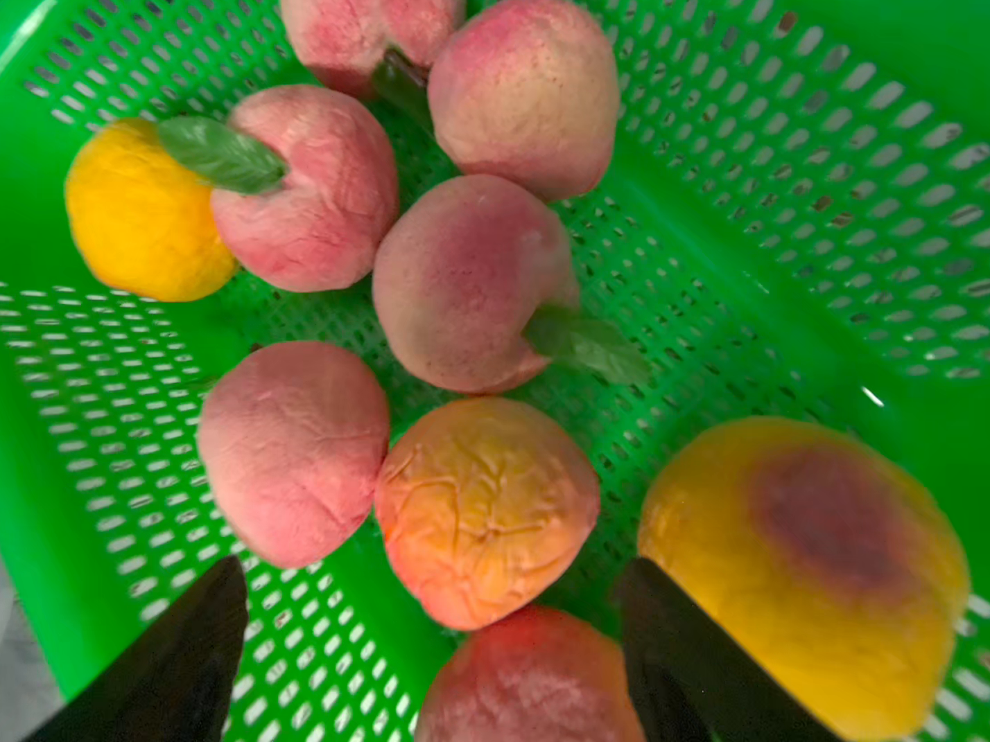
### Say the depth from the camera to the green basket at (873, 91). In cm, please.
Roughly 11.8cm

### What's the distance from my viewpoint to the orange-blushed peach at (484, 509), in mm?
Roughly 126mm

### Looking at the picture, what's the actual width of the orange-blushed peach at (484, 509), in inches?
Roughly 2.4in

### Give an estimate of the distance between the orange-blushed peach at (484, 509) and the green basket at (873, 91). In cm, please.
Roughly 14.1cm

